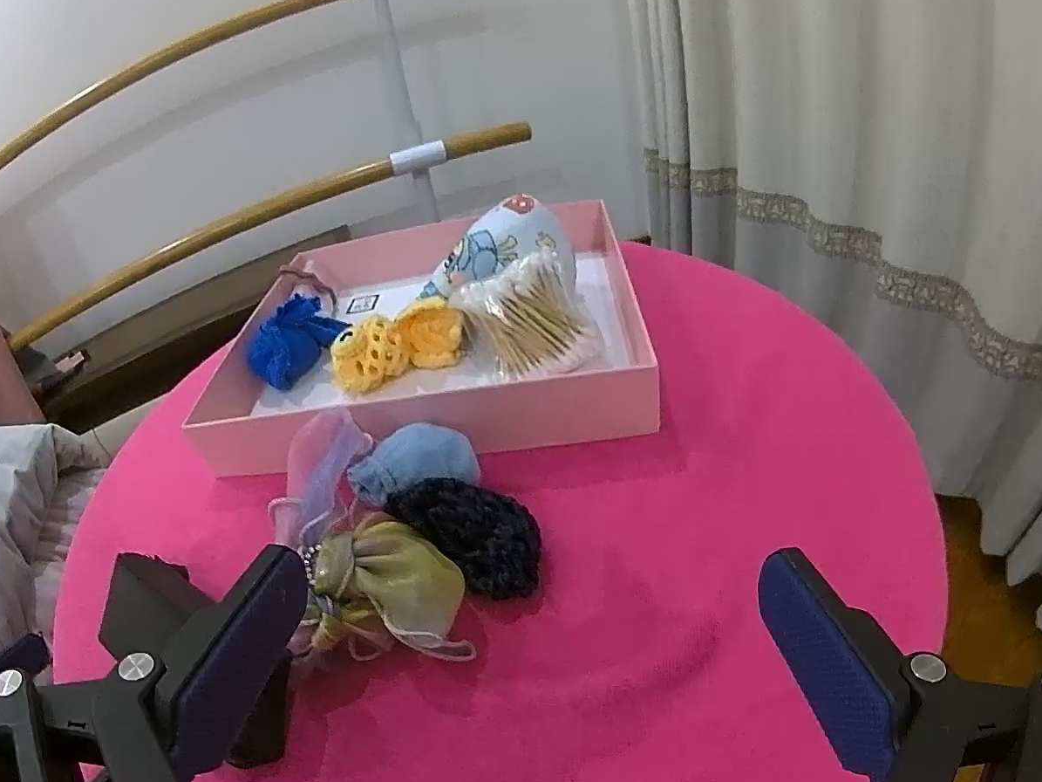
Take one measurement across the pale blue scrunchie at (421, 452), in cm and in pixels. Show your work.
Actual size ≈ 6.3 cm
Edges: (348, 478), (471, 447)
Size in the image = √((471 - 348)² + (478 - 447)²) = 127 px
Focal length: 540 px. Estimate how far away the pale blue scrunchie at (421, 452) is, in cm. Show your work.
Depth = focal length × actual size / size in the image = 540 × 6.3 / 127 = 26.8 cm
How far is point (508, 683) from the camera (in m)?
0.199
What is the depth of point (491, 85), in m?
1.476
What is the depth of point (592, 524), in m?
0.254
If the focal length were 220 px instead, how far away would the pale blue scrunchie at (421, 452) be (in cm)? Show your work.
Depth = focal length × actual size / size in the image = 220 × 6.3 / 127 = 10.9 cm
